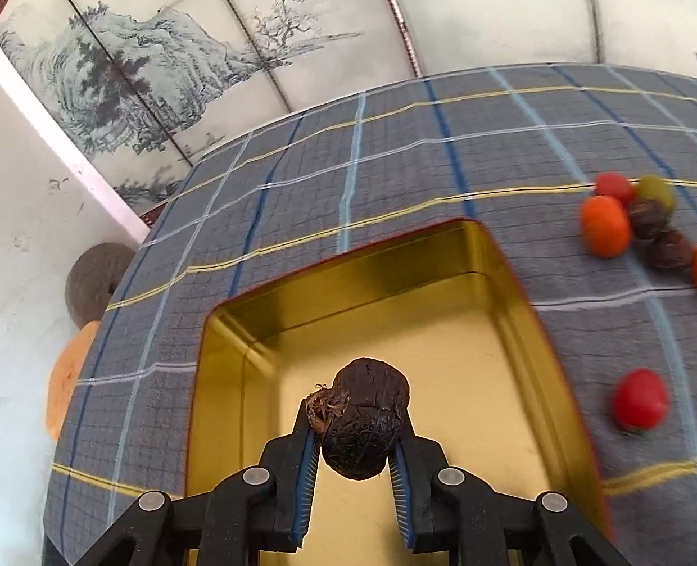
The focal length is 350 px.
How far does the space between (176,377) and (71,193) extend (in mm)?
1424

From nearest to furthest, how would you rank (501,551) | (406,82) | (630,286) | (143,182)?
(501,551) → (630,286) → (406,82) → (143,182)

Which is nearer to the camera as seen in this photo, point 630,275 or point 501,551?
point 501,551

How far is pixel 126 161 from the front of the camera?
1299 millimetres

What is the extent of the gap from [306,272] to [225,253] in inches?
5.97

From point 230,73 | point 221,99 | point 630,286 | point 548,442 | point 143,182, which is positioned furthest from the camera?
point 143,182

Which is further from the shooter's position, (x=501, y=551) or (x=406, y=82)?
(x=406, y=82)

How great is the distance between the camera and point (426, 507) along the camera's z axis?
65mm

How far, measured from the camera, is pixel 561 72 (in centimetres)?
32.7

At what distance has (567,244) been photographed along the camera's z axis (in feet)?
0.619

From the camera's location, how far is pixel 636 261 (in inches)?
6.34

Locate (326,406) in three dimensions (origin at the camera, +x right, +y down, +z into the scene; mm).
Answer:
(-6, 36, 96)

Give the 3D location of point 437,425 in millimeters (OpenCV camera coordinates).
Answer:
(45, 71, 159)

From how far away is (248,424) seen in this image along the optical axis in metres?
0.197

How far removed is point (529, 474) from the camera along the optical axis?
0.126m

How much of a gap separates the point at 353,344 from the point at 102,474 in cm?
26.9

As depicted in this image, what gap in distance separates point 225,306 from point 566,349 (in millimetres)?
202

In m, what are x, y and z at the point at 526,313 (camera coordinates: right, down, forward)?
(0.083, 0.013, 0.146)

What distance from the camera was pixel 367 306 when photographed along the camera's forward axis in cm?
21.7

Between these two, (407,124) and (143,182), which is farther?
(143,182)

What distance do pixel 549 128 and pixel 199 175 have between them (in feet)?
1.604

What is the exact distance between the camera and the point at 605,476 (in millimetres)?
107

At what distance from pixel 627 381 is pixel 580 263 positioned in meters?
0.085
